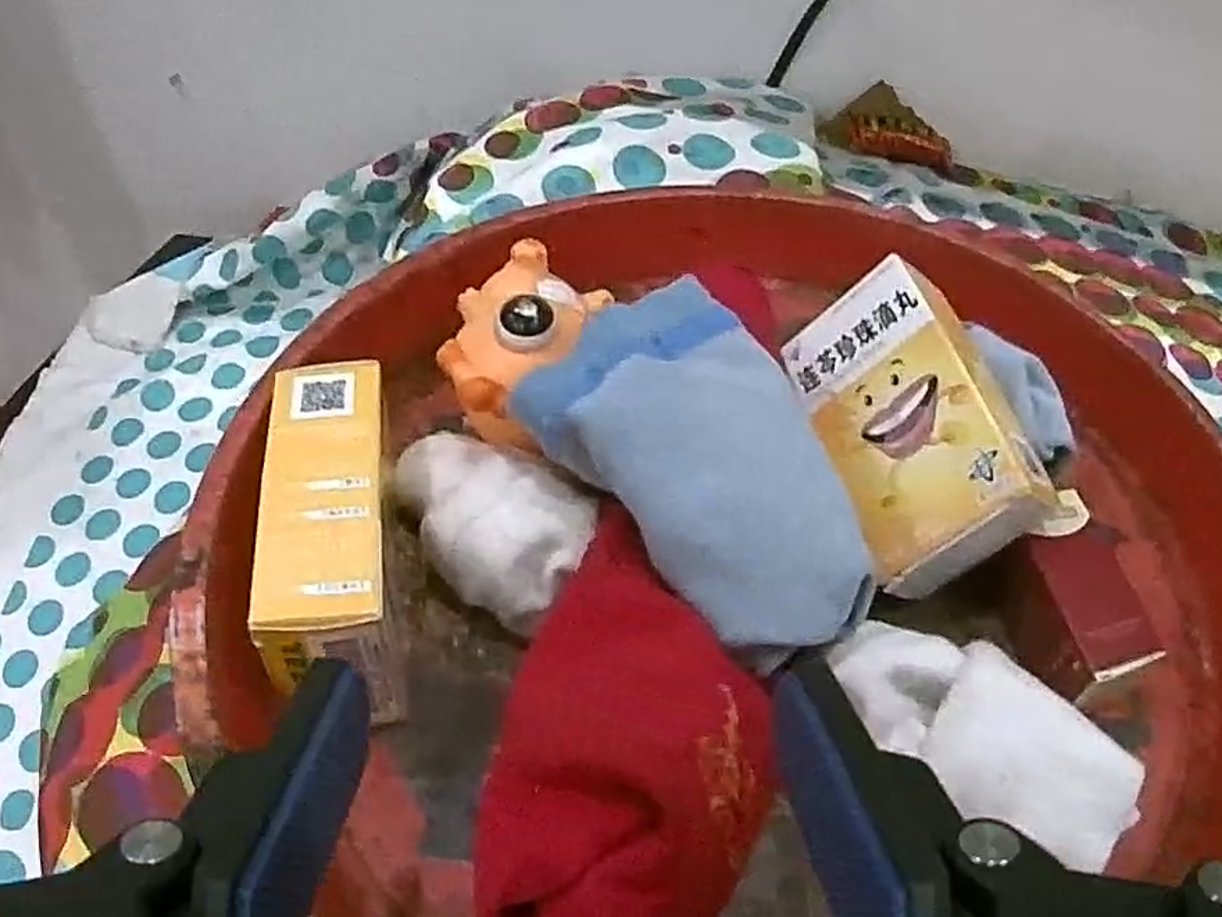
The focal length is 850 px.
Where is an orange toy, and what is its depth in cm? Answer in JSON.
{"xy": [514, 348], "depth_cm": 23.1}
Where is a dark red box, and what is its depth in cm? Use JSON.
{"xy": [1096, 612], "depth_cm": 19.7}
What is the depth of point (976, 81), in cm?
40.4
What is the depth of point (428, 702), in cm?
21.8
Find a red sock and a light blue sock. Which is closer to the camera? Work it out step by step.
Red sock: at (638, 777), depth ≈ 14.7 cm
Light blue sock: at (706, 486), depth ≈ 18.8 cm
Depths: 14.7 < 18.8
Closer to the camera: red sock
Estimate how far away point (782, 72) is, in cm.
44.2
